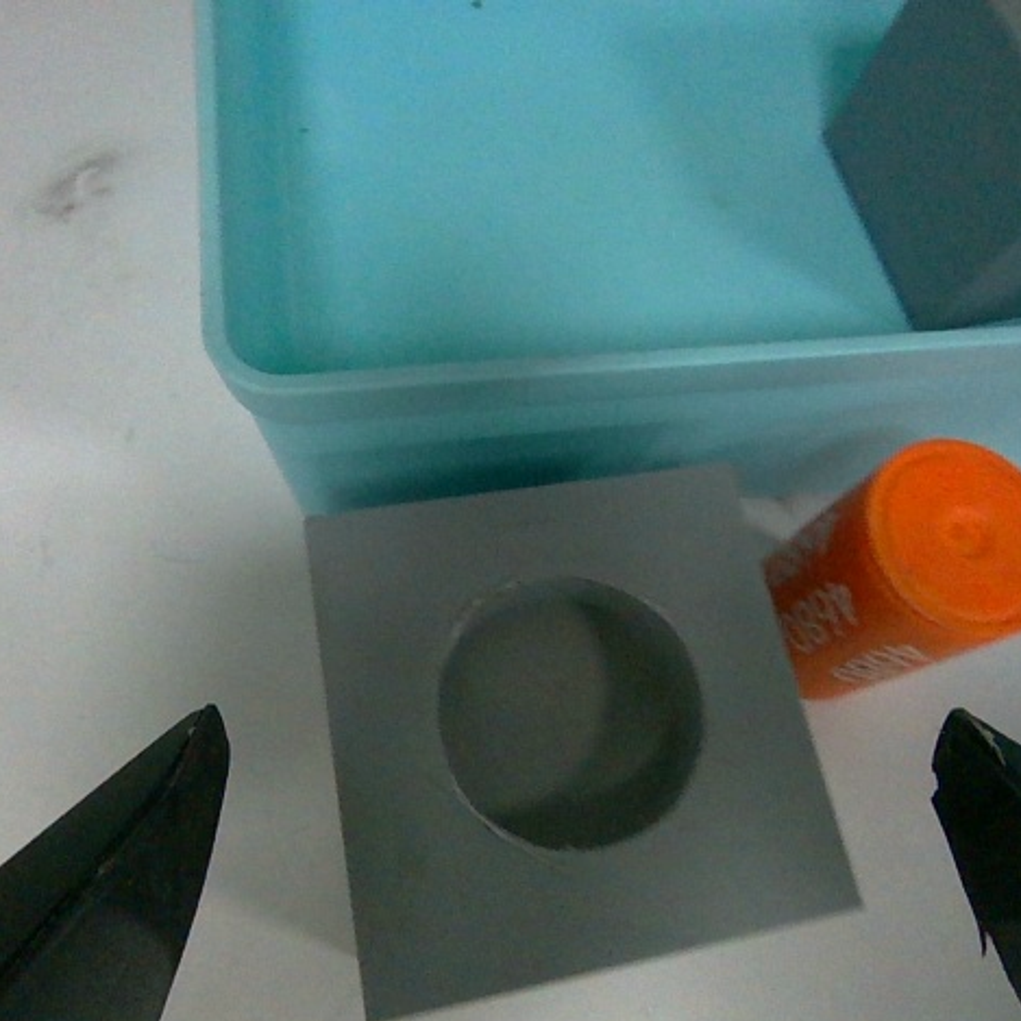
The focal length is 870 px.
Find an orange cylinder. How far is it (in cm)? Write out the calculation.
Location: (937, 556)
Opposite edges: (880, 468), (947, 657)
Size in the image = sqrt((947 - 880)^2 + (657 - 468)^2) = 201 px
Physical size: about 4.3 cm
Depth = focal length * physical size / size in the image = 870 * 4.3 / 201 = 18.6 cm
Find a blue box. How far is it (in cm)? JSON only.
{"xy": [521, 240], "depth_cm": 29.1}
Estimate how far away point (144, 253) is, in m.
0.276
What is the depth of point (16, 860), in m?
0.074
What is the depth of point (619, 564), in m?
0.171
